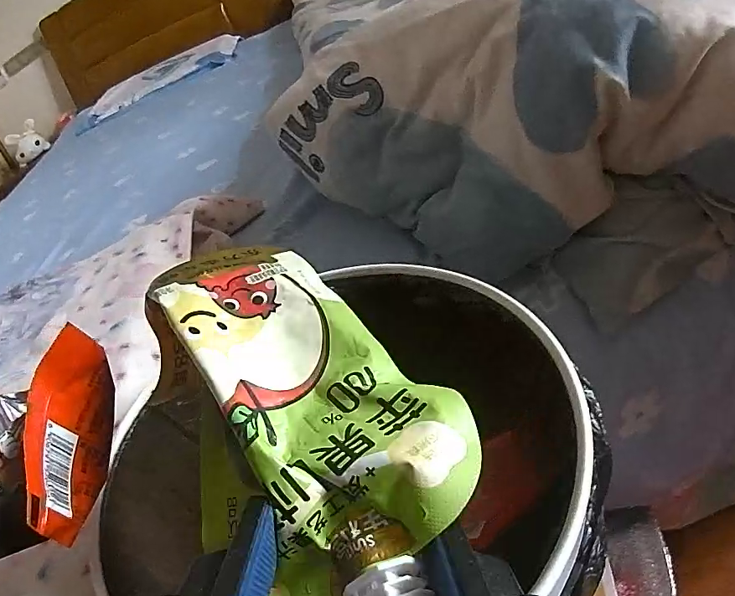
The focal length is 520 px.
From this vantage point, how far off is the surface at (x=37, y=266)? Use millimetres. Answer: Around 753 millimetres.
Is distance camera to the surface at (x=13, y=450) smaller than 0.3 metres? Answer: yep
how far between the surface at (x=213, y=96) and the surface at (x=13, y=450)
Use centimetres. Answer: Roughly 128 centimetres in a straight line.
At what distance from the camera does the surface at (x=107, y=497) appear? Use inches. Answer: It's 7 inches away.
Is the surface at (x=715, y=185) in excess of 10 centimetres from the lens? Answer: yep
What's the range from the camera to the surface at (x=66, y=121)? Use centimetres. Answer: Roughly 207 centimetres from the viewpoint.
